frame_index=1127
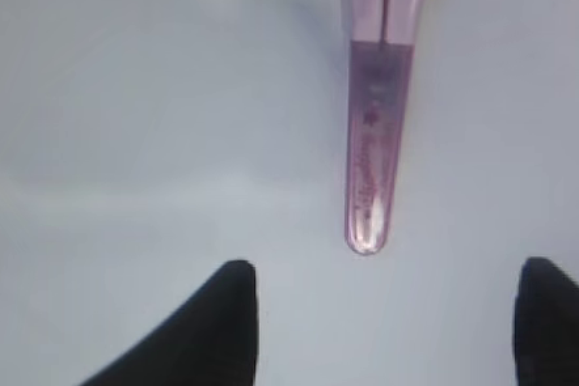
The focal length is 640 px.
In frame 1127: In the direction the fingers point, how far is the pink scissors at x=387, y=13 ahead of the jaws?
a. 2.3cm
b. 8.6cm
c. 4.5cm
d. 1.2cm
b. 8.6cm
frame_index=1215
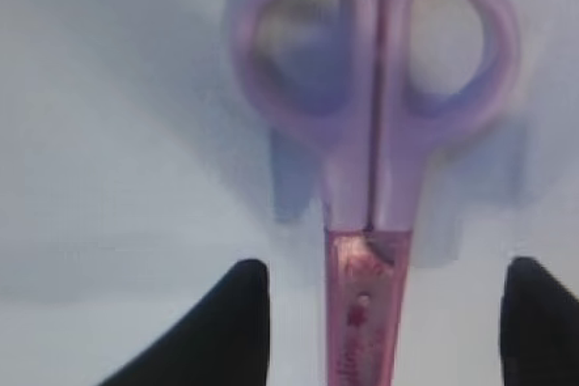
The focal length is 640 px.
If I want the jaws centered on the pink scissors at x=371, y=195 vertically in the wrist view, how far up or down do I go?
up: 1.6cm
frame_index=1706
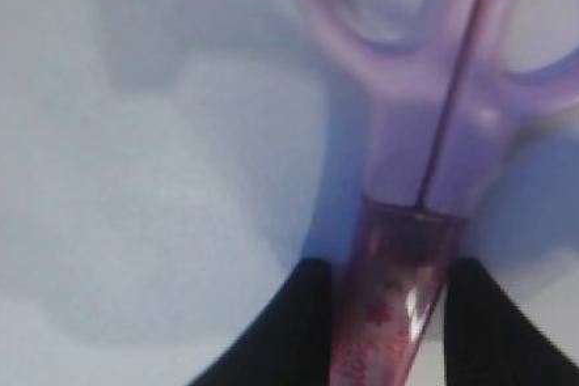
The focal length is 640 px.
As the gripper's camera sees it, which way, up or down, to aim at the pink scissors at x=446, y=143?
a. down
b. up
b. up
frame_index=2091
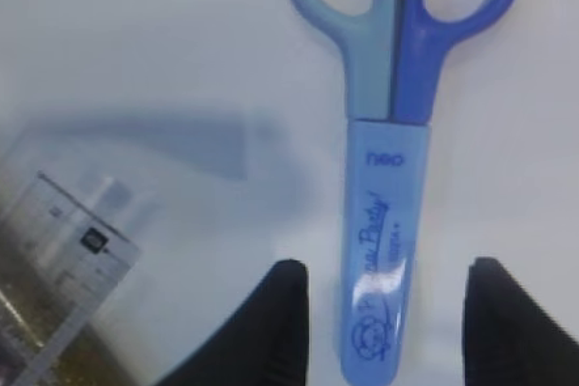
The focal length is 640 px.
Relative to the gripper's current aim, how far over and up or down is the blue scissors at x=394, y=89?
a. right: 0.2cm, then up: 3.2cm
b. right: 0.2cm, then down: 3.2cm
a. right: 0.2cm, then up: 3.2cm
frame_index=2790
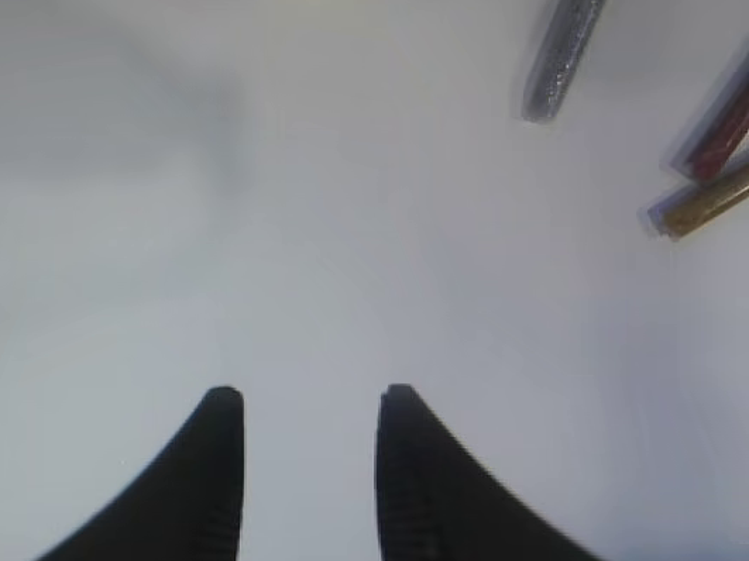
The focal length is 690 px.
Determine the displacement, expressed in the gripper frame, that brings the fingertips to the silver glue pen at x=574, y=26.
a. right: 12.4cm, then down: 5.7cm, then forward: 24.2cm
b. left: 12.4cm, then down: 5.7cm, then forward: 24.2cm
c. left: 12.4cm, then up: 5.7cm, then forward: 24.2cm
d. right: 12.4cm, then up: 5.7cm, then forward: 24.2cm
d. right: 12.4cm, then up: 5.7cm, then forward: 24.2cm
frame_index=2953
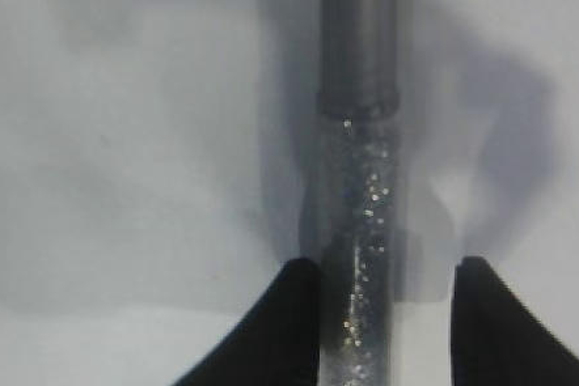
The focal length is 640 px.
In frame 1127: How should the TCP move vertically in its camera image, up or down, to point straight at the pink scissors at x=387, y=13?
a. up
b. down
a. up
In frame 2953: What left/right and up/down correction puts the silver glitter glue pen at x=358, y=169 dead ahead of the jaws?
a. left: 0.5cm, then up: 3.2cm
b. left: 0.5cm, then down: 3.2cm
a. left: 0.5cm, then up: 3.2cm
